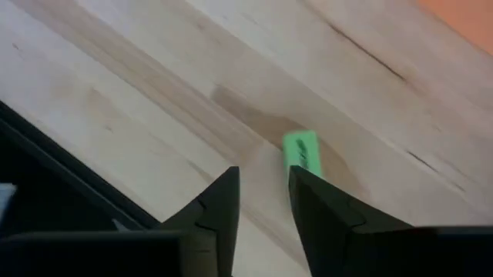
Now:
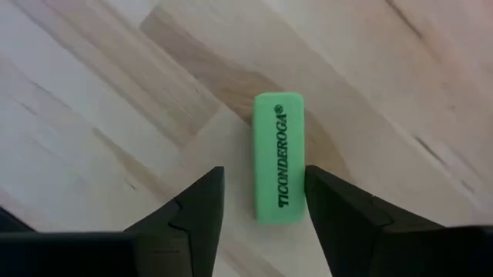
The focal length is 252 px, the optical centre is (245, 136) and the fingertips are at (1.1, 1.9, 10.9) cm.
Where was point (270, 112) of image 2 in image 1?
[294, 144]
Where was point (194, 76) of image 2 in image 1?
[244, 123]
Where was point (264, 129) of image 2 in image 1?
[291, 156]
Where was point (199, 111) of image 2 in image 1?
[249, 144]
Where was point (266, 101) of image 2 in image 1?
[290, 137]
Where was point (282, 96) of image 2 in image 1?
[301, 133]
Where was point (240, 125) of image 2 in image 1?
[278, 152]
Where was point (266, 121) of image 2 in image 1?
[292, 150]
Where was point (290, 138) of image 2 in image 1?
[311, 161]
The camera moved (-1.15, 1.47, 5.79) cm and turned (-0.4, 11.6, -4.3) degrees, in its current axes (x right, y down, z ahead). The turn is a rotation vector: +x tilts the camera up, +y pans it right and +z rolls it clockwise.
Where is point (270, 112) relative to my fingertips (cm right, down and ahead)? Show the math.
Match in image 1: (294, 144)
Lens distortion: small
Corrected for the turn = (294, 144) rotated by (0.4, -11.6, 4.3) degrees = (242, 144)
Disparity in y = 144 - 112 = 32 px
Pixels from centre = 144 - 136 = 8 px
Depth = (focal length × move down - pixels from centre × move ahead) / disparity = (252 × 1.47 - 8 × 5.79) / 32 = (370.44 - 46.32) / 32 = 324.12 / 32 = 10.1 cm
Right of the camera = (x - centre x) × depth / focal length = (270 - 245) × 10.1 / 252 = 1.0 cm
Down from the camera = (y - centre y) × depth / focal length = (112 - 136) × 10.1 / 252 = -1.0 cm
Offset = (right, down, depth) - fingertips = (1.0, -1.0, 10.1) - (1.1, 1.9, 10.9) = (-0.1, -2.9, -0.8) cm
Between the fingers? no
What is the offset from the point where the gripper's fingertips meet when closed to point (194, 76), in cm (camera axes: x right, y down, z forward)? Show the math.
Match in image 1: (244, 123)
Lens distortion: small
Corrected for the turn = (244, 123) rotated by (0.4, -11.6, 4.3) degrees = (193, 119)
Disparity in y = 119 - 76 = 43 px
Pixels from centre = 119 - 136 = -17 px
Depth = (focal length × move down - pixels from centre × move ahead) / disparity = (252 × 1.47 - (-17) × 5.79) / 43 = (370.44 - (-98.43)) / 43 = 468.87 / 43 = 10.9 cm
Right of the camera = (x - centre x) × depth / focal length = (194 - 245) × 10.9 / 252 = -2.2 cm
Down from the camera = (y - centre y) × depth / focal length = (76 - 136) × 10.9 / 252 = -2.6 cm
Offset = (right, down, depth) - fingertips = (-2.2, -2.6, 10.9) - (1.1, 1.9, 10.9) = (-3.3, -4.5, 0.0) cm
Between the fingers? no
